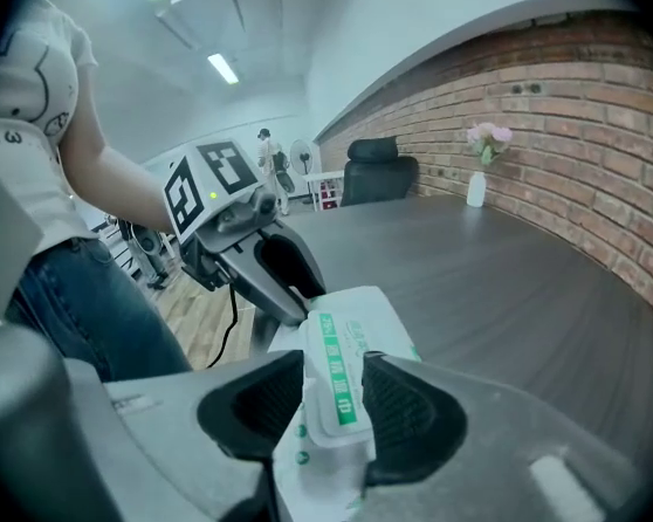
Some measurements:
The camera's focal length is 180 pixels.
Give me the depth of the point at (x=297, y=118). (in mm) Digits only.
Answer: 3508
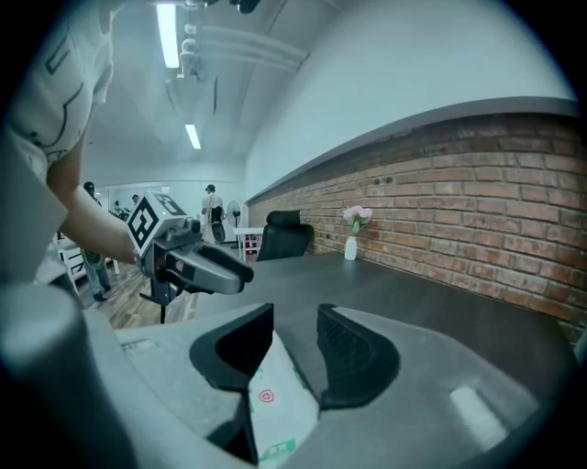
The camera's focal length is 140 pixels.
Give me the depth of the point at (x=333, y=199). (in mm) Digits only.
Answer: 1011
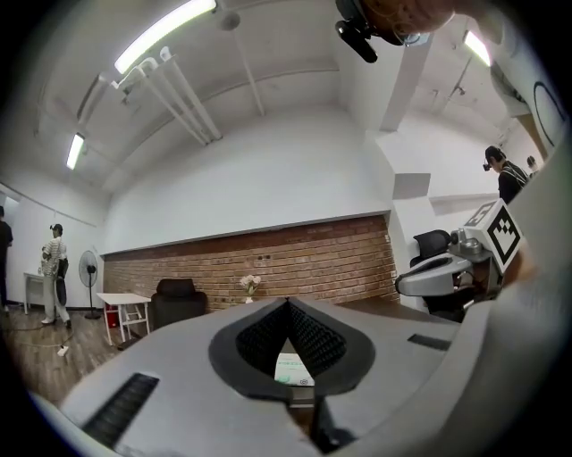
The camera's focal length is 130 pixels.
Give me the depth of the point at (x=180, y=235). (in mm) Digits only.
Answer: 1227
